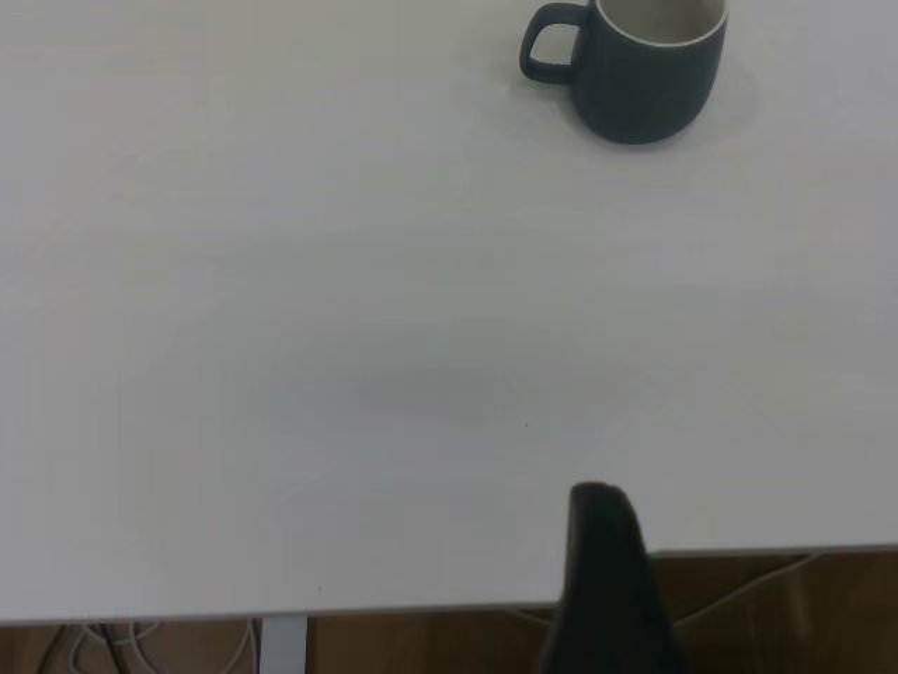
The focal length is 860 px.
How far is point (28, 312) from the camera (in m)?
0.52
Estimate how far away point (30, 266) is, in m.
0.54
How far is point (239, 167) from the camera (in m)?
0.57
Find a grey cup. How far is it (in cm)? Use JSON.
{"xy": [639, 63], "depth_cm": 51.4}
